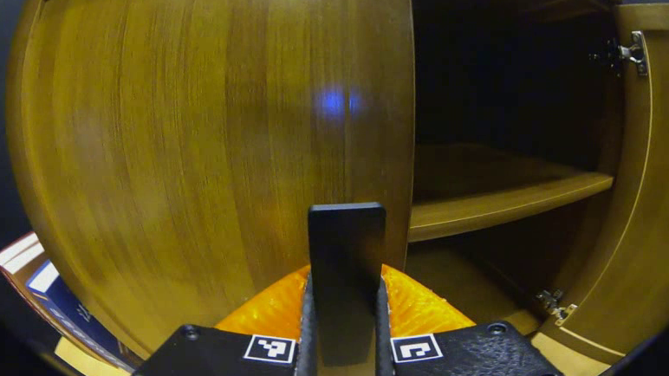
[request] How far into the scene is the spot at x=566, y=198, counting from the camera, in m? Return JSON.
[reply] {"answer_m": 0.169}
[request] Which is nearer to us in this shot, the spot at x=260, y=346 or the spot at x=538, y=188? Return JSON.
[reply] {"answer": "spot at x=260, y=346"}
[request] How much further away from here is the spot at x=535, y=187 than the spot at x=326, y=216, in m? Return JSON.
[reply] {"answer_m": 0.086}
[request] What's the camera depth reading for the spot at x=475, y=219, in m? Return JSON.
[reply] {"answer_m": 0.157}
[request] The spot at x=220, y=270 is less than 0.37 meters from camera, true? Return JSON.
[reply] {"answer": true}
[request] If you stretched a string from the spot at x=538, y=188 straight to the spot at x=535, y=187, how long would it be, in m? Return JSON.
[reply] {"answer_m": 0.003}
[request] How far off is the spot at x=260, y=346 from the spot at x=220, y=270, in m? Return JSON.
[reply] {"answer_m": 0.091}
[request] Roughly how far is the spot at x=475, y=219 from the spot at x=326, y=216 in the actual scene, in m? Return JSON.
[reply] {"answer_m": 0.106}
